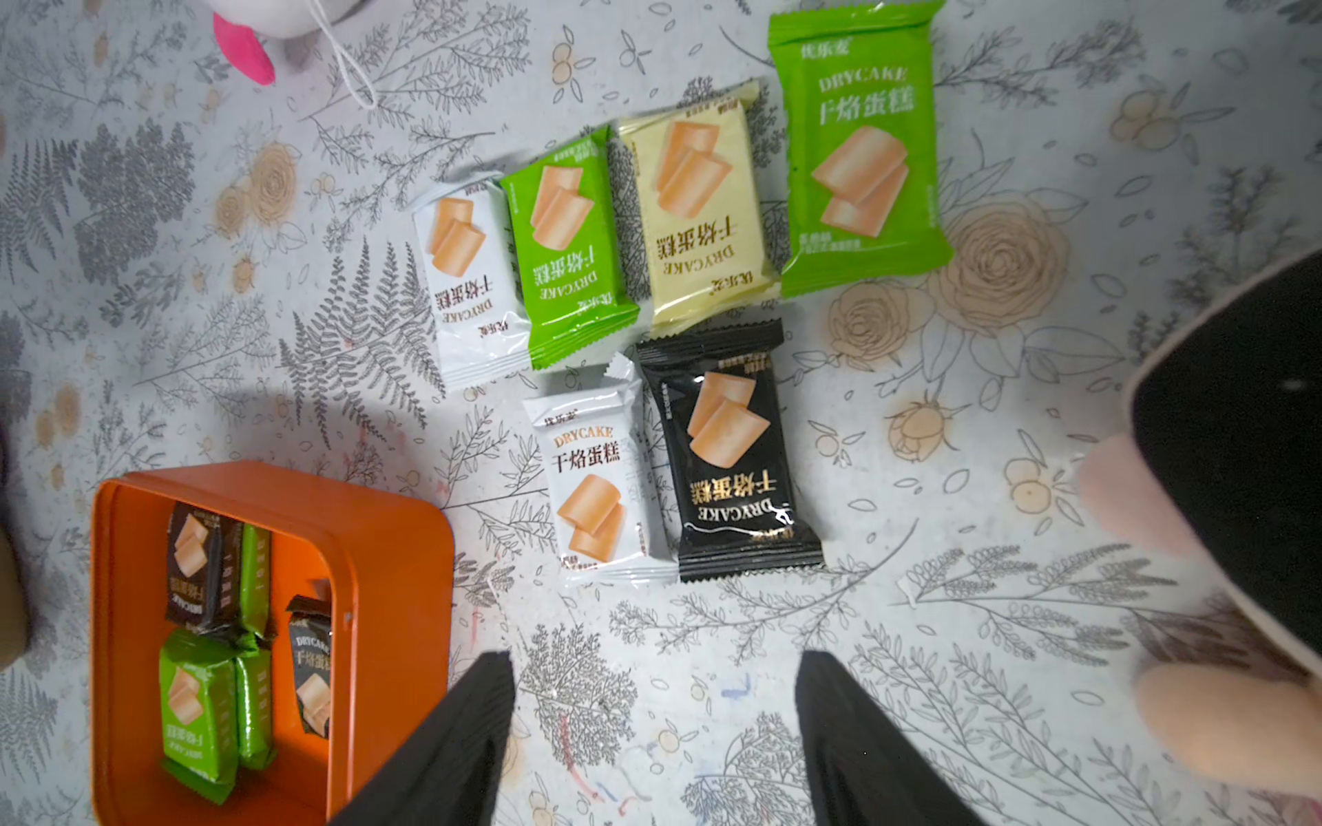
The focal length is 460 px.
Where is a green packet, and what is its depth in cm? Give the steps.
Location: (851, 56)
Edges: (788, 153), (935, 145)
Size in the image = √((935 - 788)² + (153 - 145)²) = 147 px
True size ≈ 4.4 cm
Depth = focal length · true size / size in the image = 460 · 4.4 / 147 = 13.8 cm
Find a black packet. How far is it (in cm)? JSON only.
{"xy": [746, 531], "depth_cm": 16.7}
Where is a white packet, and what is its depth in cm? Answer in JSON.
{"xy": [484, 328], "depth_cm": 20.7}
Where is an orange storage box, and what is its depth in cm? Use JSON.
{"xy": [369, 540], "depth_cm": 19.5}
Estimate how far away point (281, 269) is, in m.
0.270
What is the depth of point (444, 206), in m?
0.206
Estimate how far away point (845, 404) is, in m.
0.168
